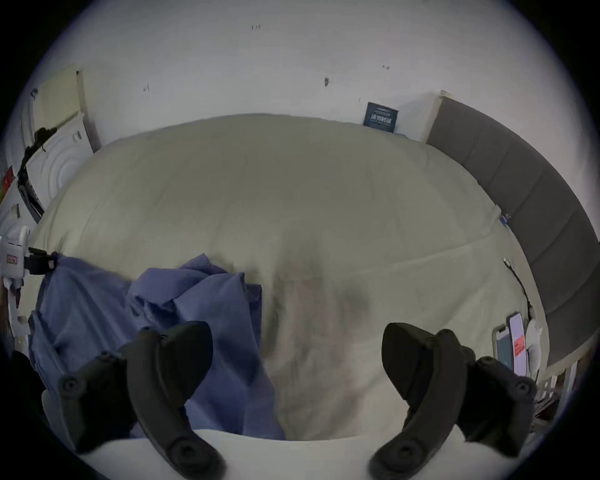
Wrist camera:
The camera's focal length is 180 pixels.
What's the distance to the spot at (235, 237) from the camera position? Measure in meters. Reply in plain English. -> Maybe 0.200 m.
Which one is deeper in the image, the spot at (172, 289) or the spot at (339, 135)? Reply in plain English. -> The spot at (339, 135), I'd say.
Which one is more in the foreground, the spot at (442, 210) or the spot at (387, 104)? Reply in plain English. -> the spot at (442, 210)
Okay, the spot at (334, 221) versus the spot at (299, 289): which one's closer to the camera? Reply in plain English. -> It looks like the spot at (299, 289) is nearer.
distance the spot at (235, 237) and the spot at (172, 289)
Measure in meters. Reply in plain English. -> Around 0.110 m.
